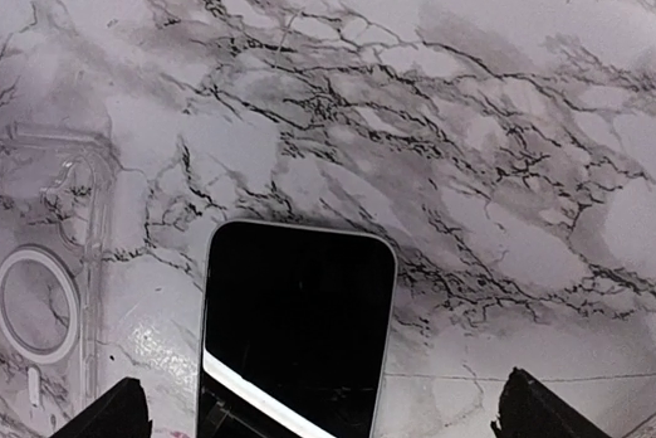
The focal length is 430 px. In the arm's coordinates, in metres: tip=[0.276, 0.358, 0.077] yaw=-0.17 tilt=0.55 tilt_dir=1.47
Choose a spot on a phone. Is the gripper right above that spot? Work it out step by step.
Phone: at (298, 298)
Where the gripper would land: (331, 340)
Gap right in the image ≈ -0.012 m
Gap up in the image ≈ 0.016 m
Image right, in the arm's axes = (cos(yaw), sin(yaw)) = (cos(-0.17), sin(-0.17)) = (0.986, -0.169)
Image up, in the arm's axes = (-sin(yaw), cos(yaw)) = (0.169, 0.986)
Move = gap right × image right + gap up × image up = -0.012 × (0.986, -0.169) + 0.016 × (0.169, 0.986) = (-0.009, 0.018) m
Target = tip + move = (0.276, 0.358) + (-0.009, 0.018) = (0.267, 0.376) m
Length of the move = √((-0.009)² + 0.018²) = 0.02012 m
Lined up (within 0.02 m)? 0.02012 ≥ 0.02, so no
